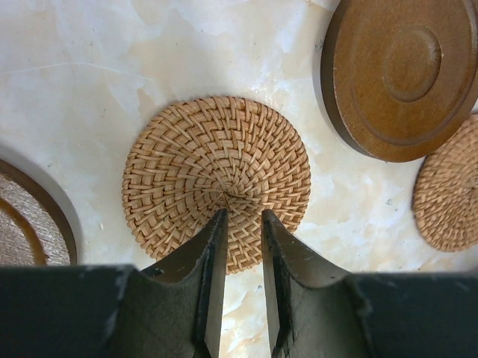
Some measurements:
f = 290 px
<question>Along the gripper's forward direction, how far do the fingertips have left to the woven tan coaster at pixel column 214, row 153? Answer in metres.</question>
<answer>0.020</answer>
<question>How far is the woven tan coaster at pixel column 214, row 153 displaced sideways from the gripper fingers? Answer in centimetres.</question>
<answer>left 1.5</answer>
